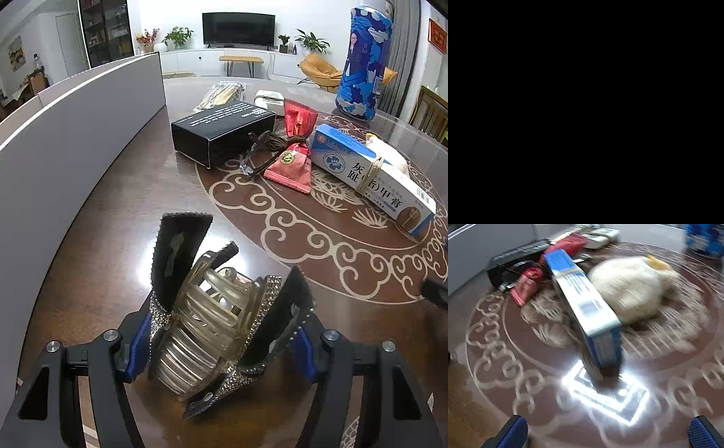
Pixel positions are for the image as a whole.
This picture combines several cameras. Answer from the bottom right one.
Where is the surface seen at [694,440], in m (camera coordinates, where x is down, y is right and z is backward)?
(0.058, 0.061, -0.085)

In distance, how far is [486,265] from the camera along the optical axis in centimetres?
33.5

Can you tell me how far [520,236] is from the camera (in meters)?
0.37

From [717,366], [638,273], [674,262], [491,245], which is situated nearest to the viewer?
[717,366]

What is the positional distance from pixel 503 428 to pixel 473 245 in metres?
0.35

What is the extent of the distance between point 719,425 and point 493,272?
0.992 ft

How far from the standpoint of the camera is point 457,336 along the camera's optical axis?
0.20 m

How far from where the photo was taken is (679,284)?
0.676ft

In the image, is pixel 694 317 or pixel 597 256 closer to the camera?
pixel 694 317

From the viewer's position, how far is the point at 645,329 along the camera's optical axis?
0.16m

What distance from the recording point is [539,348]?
0.16 metres

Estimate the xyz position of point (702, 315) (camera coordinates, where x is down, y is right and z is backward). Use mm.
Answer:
(-24, 114, -165)

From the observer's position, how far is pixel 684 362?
0.430 feet

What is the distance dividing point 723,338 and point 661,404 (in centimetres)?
9.0

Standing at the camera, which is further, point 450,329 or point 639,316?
point 450,329

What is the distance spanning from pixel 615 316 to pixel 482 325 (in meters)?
0.16

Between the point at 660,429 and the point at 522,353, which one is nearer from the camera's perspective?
the point at 660,429

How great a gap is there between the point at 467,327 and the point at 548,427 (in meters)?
0.17

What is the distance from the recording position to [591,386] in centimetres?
12.9

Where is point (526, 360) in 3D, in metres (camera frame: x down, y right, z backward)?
(0.019, -0.050, -0.154)

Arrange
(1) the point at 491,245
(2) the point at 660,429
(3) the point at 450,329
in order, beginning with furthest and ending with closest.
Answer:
(1) the point at 491,245, (3) the point at 450,329, (2) the point at 660,429

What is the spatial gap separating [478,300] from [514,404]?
0.19 meters

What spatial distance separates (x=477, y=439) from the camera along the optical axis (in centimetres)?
11.0
